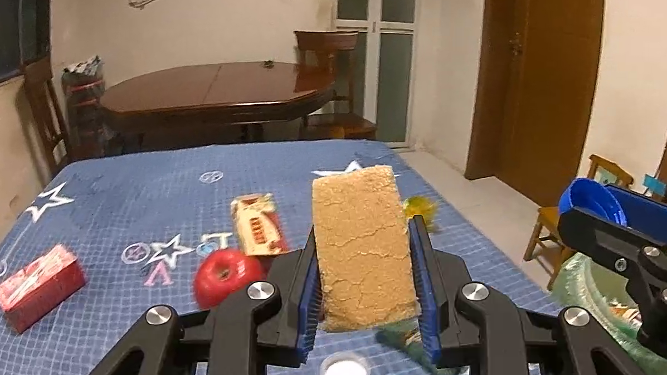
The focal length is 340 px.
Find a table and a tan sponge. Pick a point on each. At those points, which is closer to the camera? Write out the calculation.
Table: pixel (147, 183), depth ≈ 51.4 cm
Tan sponge: pixel (361, 247), depth ≈ 9.0 cm
Depths: 9.0 < 51.4
Answer: tan sponge
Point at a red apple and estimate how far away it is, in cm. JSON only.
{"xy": [225, 275], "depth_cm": 27.2}
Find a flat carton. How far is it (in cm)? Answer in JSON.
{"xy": [258, 225], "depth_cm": 40.5}
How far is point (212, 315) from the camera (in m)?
0.07
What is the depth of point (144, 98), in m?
1.08
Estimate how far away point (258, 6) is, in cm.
196.0
